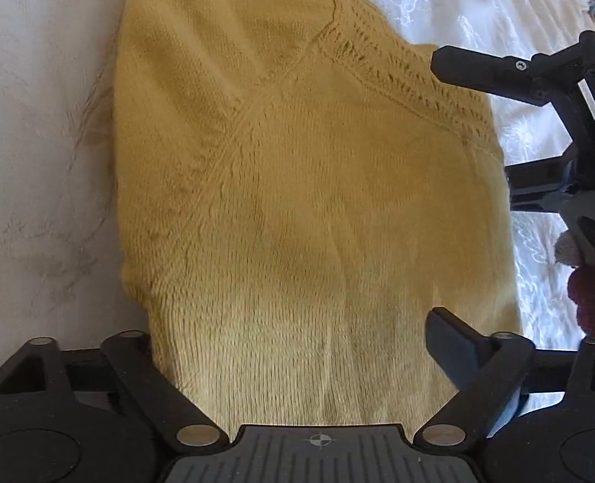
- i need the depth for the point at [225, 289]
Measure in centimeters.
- about 12.1 cm
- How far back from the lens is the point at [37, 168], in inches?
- about 4.4 in
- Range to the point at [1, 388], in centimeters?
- about 7.0 cm
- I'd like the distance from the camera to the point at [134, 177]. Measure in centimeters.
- about 11.4 cm
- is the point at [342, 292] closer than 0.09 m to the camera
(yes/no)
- no
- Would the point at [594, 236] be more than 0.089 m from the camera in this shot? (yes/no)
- yes
